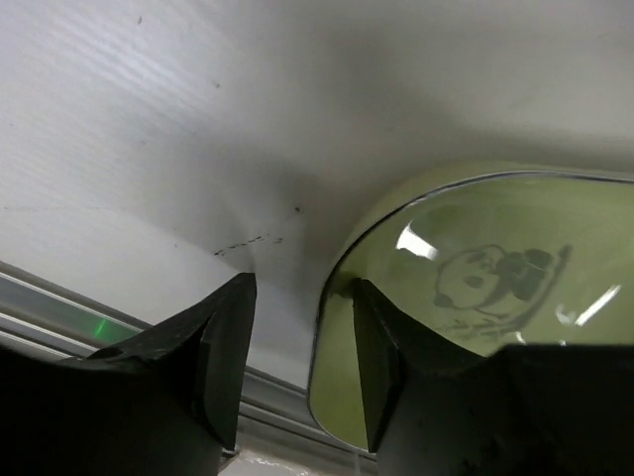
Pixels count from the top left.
- Along the viewing direction, how far away is the surface at (204, 18)?
A: 431 mm
B: 893 mm
C: 100 mm
D: 208 mm
- C
- I'm trying to tell which is farther from the camera, the surface at (24, 147) or the surface at (139, 244).
A: the surface at (24, 147)
B: the surface at (139, 244)
- B
- Which is the closer of the two, the surface at (597, 207) or the surface at (145, 15)?
A: the surface at (597, 207)
B: the surface at (145, 15)
- B
- Is the surface at (270, 443) or is the surface at (450, 254) the farther one from the camera?
A: the surface at (450, 254)
B: the surface at (270, 443)
- B
